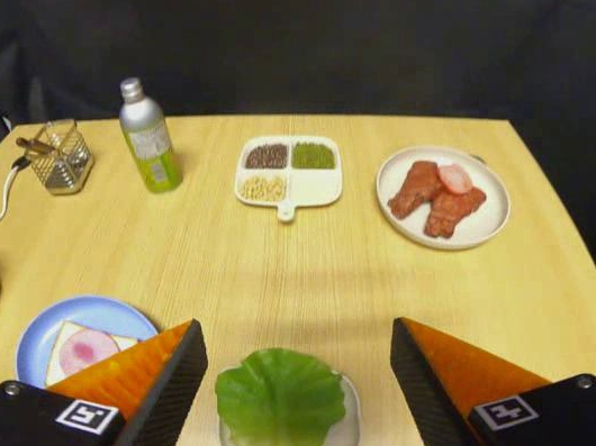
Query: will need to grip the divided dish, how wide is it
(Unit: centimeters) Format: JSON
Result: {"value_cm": 16.4}
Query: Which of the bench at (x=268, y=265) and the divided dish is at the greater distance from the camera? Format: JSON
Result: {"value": "divided dish"}
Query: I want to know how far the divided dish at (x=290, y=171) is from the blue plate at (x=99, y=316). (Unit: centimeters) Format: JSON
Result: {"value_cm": 36.1}
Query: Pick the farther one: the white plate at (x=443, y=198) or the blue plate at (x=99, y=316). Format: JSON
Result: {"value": "white plate"}
